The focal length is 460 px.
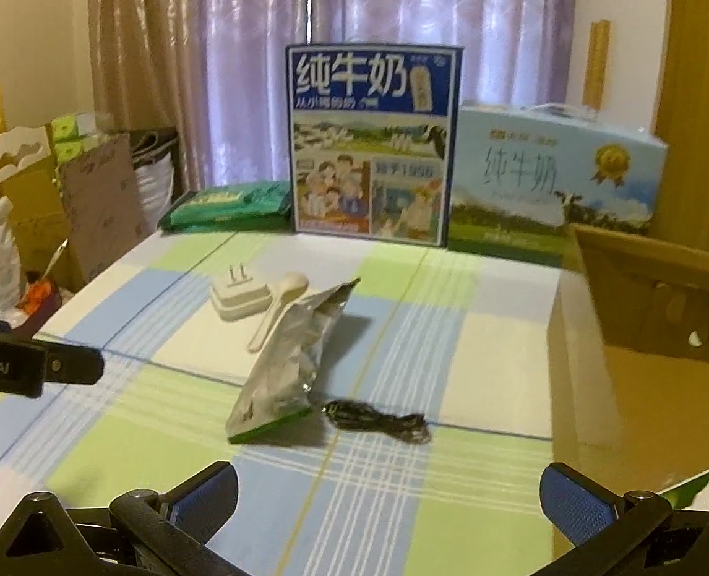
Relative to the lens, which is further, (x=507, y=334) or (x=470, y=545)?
(x=507, y=334)

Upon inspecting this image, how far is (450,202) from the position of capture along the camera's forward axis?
60.1cm

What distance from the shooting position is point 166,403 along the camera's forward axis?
38.6 cm

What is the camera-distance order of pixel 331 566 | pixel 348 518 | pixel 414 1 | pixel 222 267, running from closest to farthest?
pixel 331 566 < pixel 348 518 < pixel 222 267 < pixel 414 1

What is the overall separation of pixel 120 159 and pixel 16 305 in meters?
0.56

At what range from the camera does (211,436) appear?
352 millimetres

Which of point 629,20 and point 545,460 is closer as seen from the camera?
point 545,460

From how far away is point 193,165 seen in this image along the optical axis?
1.64m

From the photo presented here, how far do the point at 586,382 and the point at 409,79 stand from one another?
431mm

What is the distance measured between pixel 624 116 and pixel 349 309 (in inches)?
25.48

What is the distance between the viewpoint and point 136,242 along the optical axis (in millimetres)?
1453

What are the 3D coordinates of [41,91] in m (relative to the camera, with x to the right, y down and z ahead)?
(-1.292, -0.863, 1.471)

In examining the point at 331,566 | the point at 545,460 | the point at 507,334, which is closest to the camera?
the point at 331,566

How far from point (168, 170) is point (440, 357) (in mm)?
1445

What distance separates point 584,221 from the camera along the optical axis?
54.8cm

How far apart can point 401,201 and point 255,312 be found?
0.25 meters

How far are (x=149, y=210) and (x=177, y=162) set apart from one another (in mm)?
234

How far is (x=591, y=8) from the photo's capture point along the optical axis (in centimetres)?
92.8

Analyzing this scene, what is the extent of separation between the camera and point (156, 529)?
69 millimetres

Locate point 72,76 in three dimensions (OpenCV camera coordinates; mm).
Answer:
(-1242, -975, 1611)

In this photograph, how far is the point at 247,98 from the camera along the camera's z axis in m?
1.55

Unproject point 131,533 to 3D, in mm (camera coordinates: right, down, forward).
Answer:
(-41, 42, 68)

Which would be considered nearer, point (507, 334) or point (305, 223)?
point (507, 334)
